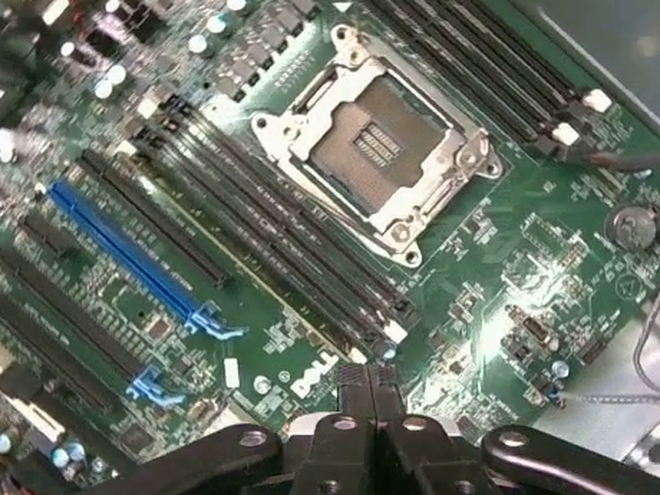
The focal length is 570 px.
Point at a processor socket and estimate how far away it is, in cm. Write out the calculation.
Pixel: (369, 139)
Edges: (311, 85), (443, 206)
Apparent size = √((443 − 311)² + (206 − 85)²) = 179 px
Physical size ≈ 8.4 cm
Distance from the camera = focal length × physical size ÷ apparent size = 570 × 8.4 ÷ 179 = 26.7 cm
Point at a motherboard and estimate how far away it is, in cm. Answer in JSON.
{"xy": [312, 174], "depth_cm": 26.7}
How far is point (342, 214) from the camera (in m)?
0.267
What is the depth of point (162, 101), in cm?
25.1
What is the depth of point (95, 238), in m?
0.274
